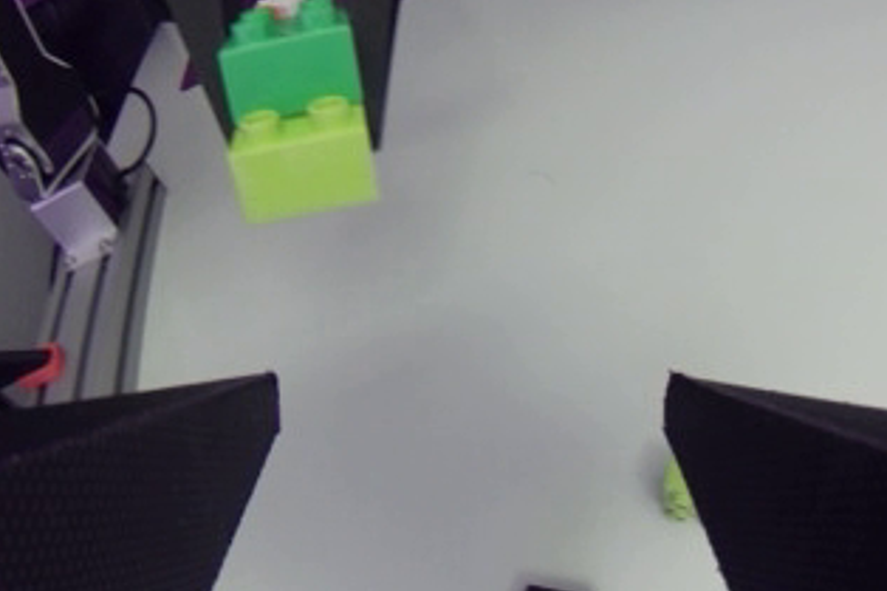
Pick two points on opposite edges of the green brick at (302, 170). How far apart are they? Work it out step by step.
Physical size: about 2.2 cm
Edges: (292, 117), (310, 211)
Size in pixels = sqrt((310 - 292)^2 + (211 - 117)^2) = 96 px
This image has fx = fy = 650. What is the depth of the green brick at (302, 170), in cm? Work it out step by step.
Distance from the camera = focal length * physical size / size in pixels = 650 * 2.2 / 96 = 14.9 cm
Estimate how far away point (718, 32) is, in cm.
51.1
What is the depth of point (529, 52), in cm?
55.7
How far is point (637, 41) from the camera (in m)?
0.530
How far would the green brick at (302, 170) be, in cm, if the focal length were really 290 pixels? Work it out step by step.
Distance from the camera = focal length * physical size / size in pixels = 290 * 2.2 / 96 = 6.6 cm
